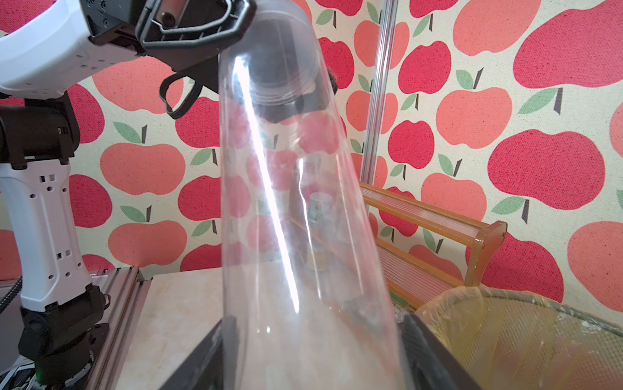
Compute the depth of pixel (100, 142) in camera coordinates. Reply in plain English. Estimated at 631 millimeters.
Where along the depth axis is pixel (66, 120), counting from the camera? Reply in plain English. It's roughly 358 millimeters from the lens.
Pixel (618, 341) vs pixel (31, 352): is the first one farther from the camera? Reply YES or NO. NO.
What's the range from the camera to pixel (485, 229)? Reply in plain English. Its depth is about 362 millimeters.
Given pixel (571, 59) and pixel (30, 169), return the one farther from the camera. Reply in plain English. It would be pixel (571, 59).
Pixel (66, 120) and pixel (31, 352): distance? Reply in plain English. 305 millimeters or so.
What distance separates pixel (485, 229) from pixel (30, 169)? Reply in plain English. approx 610 millimeters
